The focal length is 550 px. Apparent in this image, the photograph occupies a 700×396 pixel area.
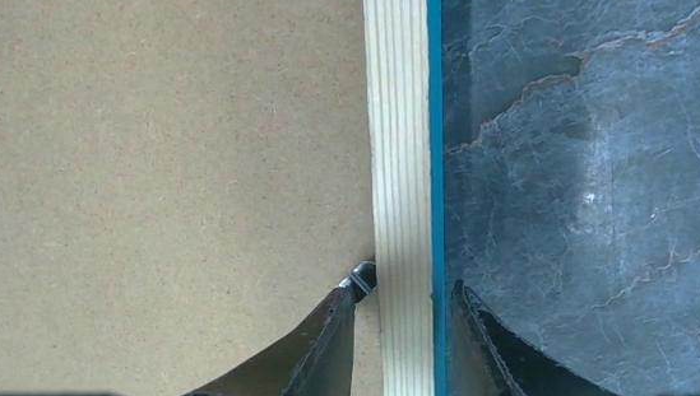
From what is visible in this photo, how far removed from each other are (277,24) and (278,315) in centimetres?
8.2

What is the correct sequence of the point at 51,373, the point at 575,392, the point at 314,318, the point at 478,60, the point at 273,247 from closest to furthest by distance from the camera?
the point at 575,392 → the point at 314,318 → the point at 478,60 → the point at 273,247 → the point at 51,373

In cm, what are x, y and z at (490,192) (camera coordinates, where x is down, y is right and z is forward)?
(-0.1, 3.8, 14.7)

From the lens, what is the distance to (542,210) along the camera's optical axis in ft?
0.473

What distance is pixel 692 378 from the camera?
0.467 ft

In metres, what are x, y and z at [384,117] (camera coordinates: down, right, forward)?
(-0.020, 0.009, 0.138)

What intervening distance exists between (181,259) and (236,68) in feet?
0.196

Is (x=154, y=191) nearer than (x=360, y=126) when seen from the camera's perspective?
No

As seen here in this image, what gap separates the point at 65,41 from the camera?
16.3cm

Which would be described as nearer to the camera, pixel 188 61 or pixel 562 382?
pixel 562 382

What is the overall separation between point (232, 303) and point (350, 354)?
2.01 inches

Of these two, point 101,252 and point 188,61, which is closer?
point 188,61

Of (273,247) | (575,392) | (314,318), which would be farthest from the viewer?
(273,247)

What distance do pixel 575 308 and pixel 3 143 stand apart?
0.176 m

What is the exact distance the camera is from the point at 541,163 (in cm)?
14.2

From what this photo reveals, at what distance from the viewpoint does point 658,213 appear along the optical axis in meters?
0.136

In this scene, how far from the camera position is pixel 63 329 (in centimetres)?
19.0

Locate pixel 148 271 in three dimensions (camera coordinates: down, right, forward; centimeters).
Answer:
(2.3, -6.1, 17.5)

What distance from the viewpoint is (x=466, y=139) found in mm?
146

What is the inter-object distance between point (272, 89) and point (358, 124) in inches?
0.97

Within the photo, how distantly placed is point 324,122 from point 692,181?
0.096m

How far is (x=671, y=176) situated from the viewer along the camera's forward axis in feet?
0.435

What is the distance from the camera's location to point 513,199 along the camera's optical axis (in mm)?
146
